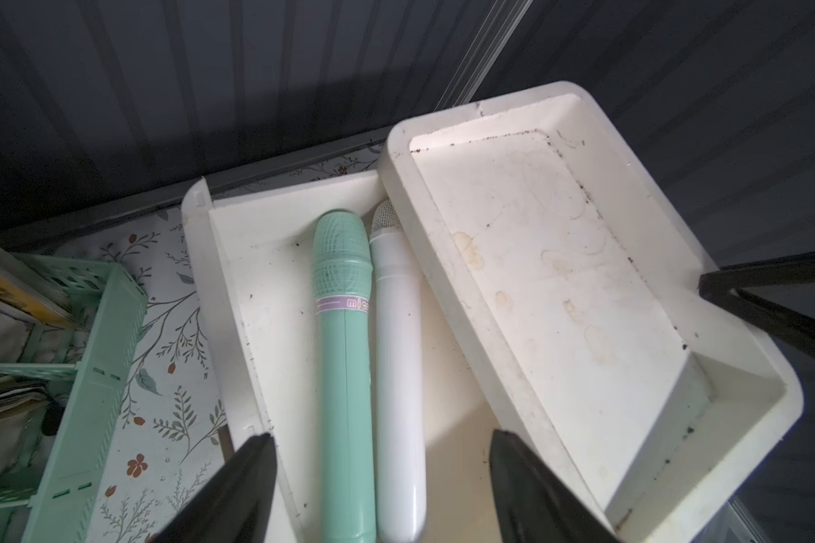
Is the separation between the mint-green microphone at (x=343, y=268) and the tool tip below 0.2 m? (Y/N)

Y

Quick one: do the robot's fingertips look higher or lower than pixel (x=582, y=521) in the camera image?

higher

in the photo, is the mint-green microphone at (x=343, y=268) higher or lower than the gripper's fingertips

higher

